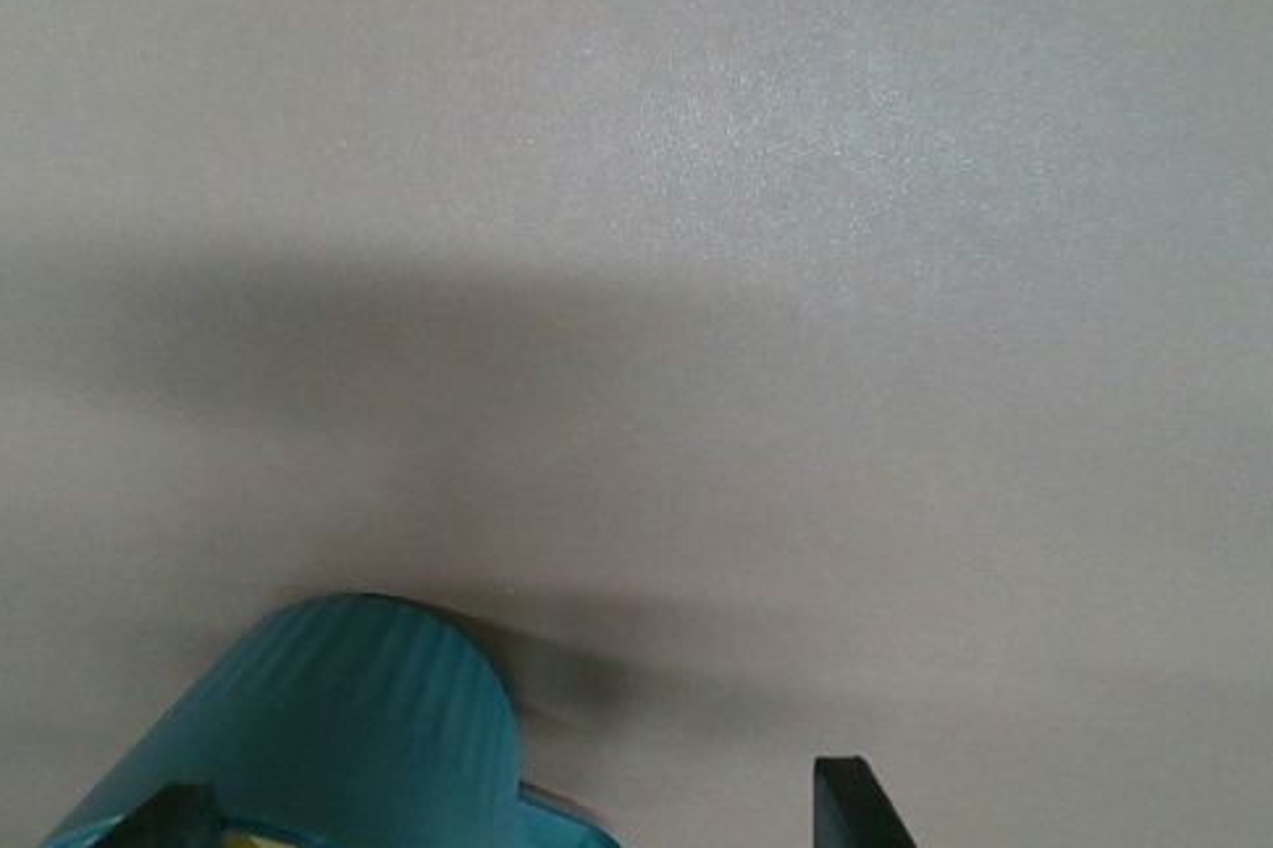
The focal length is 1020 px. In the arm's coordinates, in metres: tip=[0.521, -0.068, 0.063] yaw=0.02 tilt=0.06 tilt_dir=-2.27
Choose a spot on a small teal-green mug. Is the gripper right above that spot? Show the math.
Small teal-green mug: at (353, 733)
Going straight down, the gripper lands at: (543, 633)
Gap right in the image ≈ -0.030 m
Gap up in the image ≈ 0.001 m
Image right, in the arm's axes = (cos(yaw), sin(yaw)) = (cos(0.02), sin(0.02)) = (1.000, 0.020)
Image up, in the arm's axes = (-sin(yaw), cos(yaw)) = (-0.020, 1.000)
Move = gap right · image right + gap up · image up = -0.030 · (1.000, 0.020) + 0.001 · (-0.020, 1.000) = (-0.030, 0.000) m
Target = tip + move = (0.521, -0.068) + (-0.030, 0.000) = (0.491, -0.068) m
Distance to move = √((-0.030)² + 0.000²) = 0.030 m
Lined up (within 0.02 m)? 0.030 ≥ 0.02, so no
